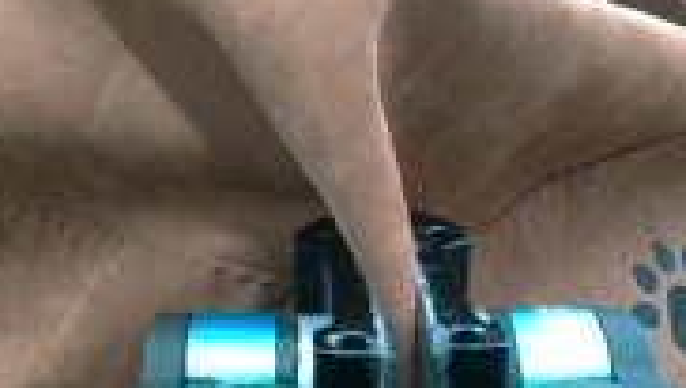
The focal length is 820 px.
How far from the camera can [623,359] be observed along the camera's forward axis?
0.281ft

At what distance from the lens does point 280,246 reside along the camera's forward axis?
138 millimetres

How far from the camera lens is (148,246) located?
0.452 ft

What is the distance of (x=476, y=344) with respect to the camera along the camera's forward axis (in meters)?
0.084

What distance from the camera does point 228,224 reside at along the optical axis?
0.452 ft

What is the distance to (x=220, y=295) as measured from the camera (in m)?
0.137
